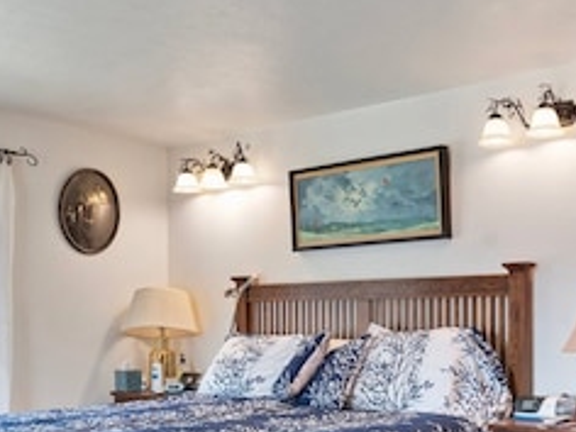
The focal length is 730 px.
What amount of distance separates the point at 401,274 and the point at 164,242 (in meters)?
1.92

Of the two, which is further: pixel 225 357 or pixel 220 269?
pixel 220 269

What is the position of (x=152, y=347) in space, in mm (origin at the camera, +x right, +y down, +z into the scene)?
(-818, 860, 4943)

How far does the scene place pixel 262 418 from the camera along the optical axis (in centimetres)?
300

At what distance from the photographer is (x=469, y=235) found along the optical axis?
3559 millimetres

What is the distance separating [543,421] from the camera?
273 cm

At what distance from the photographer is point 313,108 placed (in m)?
4.20

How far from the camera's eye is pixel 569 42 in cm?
295

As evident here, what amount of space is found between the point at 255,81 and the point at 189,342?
193 centimetres

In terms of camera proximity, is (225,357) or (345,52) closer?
(345,52)

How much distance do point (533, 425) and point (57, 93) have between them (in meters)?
2.90

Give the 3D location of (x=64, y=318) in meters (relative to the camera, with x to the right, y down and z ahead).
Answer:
(-1.22, 0.62, 4.60)

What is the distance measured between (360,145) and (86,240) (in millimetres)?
1750

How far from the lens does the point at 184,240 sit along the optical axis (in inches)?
201

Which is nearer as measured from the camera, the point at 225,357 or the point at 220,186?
the point at 225,357

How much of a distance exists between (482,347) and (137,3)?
1.93 metres

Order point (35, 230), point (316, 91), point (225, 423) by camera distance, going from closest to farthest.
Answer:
point (225, 423) < point (316, 91) < point (35, 230)

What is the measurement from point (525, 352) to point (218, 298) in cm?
223

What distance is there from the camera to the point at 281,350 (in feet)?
12.4

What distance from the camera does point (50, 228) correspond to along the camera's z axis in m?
4.62

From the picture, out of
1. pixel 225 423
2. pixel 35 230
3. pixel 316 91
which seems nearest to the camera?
pixel 225 423

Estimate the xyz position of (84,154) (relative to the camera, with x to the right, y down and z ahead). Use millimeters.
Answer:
(-1128, -323, 4837)

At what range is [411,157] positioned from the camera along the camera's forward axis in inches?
149
